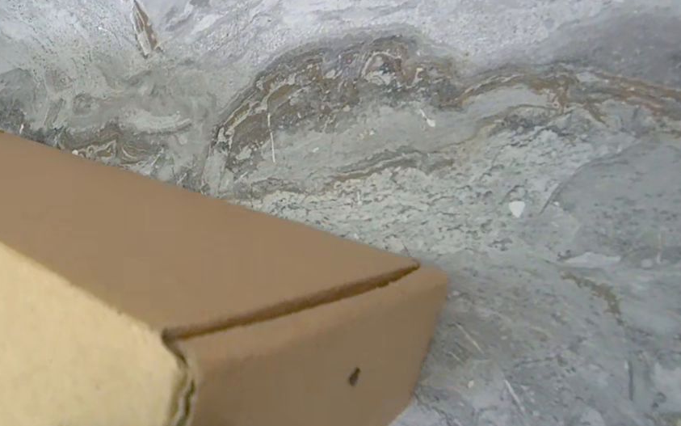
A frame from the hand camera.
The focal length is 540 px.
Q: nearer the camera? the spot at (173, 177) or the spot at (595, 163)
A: The spot at (595, 163)
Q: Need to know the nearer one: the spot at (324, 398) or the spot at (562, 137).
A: The spot at (324, 398)
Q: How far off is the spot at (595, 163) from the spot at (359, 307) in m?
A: Approximately 0.135 m
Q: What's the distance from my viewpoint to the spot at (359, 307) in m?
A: Approximately 0.144 m
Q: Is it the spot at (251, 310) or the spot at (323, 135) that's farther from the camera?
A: The spot at (323, 135)
